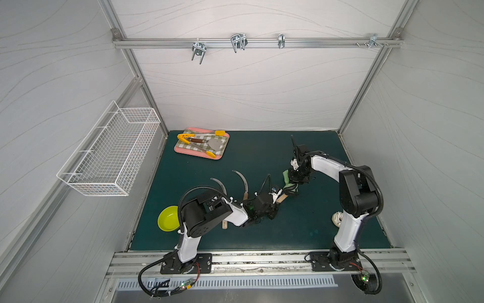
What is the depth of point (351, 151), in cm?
119.0
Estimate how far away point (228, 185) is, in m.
0.972
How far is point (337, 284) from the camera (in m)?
0.709
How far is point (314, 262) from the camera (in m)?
0.748
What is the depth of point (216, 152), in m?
1.112
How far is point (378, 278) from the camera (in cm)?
71.5
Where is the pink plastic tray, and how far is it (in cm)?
(210, 143), 114.5 cm
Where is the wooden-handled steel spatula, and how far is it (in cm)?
(216, 144), 115.2 cm
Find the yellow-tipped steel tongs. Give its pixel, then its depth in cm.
(221, 133), 121.1 cm
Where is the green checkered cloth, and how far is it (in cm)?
(198, 140), 117.1 cm
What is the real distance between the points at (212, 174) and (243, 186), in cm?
19.5
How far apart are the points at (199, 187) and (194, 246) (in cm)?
23.4
